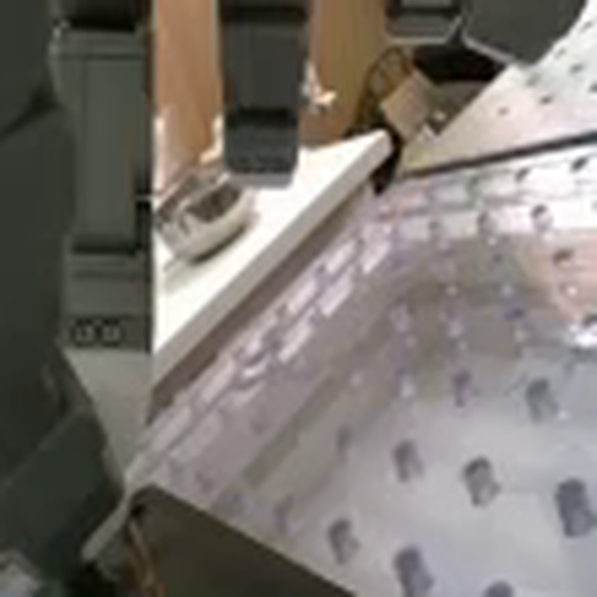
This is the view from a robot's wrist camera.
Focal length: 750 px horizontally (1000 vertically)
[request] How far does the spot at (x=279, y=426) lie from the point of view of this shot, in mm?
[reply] Roughly 250 mm.
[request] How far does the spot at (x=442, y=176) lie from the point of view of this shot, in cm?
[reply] 35.0 cm, roughly.
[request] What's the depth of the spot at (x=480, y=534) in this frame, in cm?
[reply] 16.4 cm, roughly.
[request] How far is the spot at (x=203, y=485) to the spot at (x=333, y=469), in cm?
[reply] About 5.3 cm apart.
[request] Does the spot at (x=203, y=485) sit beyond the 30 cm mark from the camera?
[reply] no
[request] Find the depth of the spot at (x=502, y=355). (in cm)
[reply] I'd say 21.4 cm.
